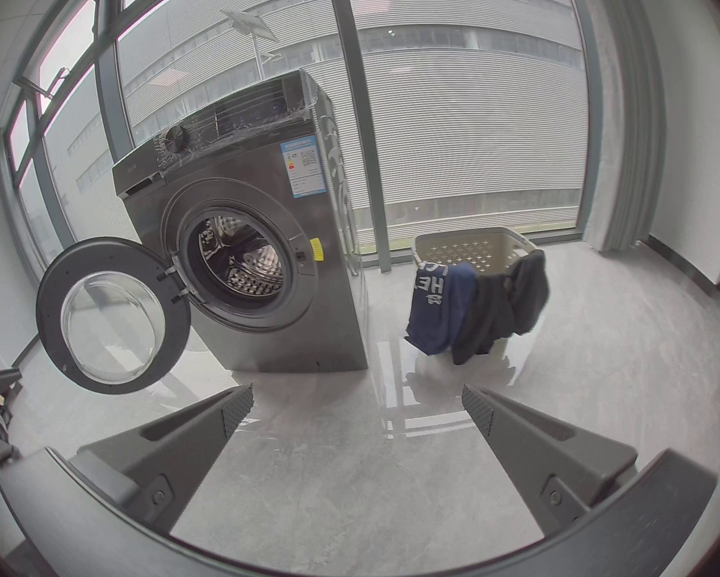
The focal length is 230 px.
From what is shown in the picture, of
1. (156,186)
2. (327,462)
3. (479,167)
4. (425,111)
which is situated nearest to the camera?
(156,186)

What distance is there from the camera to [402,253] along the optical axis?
1.33 metres

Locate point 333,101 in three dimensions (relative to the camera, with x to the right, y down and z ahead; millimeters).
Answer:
(-120, -872, 860)

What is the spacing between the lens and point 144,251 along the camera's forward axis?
0.44m

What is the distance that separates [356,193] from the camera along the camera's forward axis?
1.12 meters

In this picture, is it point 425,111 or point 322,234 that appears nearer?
point 322,234

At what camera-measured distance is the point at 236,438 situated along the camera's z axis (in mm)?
606

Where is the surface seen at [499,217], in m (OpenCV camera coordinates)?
(0.872, -0.430, 1.243)

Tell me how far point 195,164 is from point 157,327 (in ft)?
1.51

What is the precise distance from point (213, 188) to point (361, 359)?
0.63 meters

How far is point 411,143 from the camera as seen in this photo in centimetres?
102.1

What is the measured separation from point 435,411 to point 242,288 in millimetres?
716

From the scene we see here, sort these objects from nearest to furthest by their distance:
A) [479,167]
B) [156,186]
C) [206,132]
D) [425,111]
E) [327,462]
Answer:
[206,132] → [156,186] → [327,462] → [425,111] → [479,167]

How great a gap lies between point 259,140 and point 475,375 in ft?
2.82

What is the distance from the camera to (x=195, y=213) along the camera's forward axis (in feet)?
1.45

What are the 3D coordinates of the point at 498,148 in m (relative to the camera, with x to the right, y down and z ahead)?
(0.777, -0.758, 1.007)

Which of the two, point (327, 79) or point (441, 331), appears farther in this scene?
point (327, 79)

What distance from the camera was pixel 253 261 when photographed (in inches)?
30.87

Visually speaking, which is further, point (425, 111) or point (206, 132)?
point (425, 111)

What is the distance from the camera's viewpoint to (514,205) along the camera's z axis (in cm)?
119.5

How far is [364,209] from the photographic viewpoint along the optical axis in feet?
3.86

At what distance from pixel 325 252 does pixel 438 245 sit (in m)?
0.47

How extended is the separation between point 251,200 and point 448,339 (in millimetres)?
608
